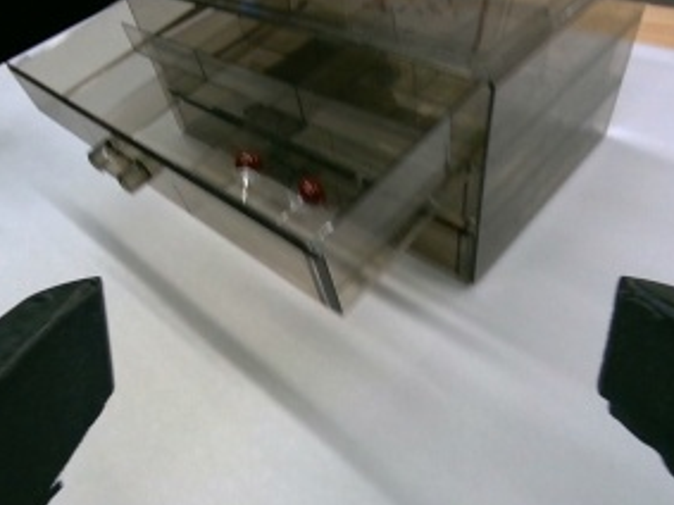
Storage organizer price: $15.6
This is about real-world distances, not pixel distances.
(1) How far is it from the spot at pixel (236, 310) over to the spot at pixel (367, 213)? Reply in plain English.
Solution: The estimated distance from the spot at pixel (367, 213) to the spot at pixel (236, 310) is 12.2 cm.
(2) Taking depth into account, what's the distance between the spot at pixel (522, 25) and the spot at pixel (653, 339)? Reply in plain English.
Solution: The distance of the spot at pixel (522, 25) from the spot at pixel (653, 339) is about 14.1 cm.
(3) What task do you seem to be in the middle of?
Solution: It looks like I'm opening or closing a drawer, or working with the small items inside it.
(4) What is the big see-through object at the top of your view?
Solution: A smoky transparent drawer unit
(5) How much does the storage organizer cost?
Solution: The storage organizer costs $15.6.
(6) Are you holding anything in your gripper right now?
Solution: No, my gripper is open and isn't holding or touching anything.
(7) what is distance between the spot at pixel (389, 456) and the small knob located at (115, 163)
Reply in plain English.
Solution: As the crow flies, the spot at pixel (389, 456) to the small knob located at (115, 163) is 15.7 cm.
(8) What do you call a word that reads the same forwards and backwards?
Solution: A word that reads the same both ways is called a palindrome.
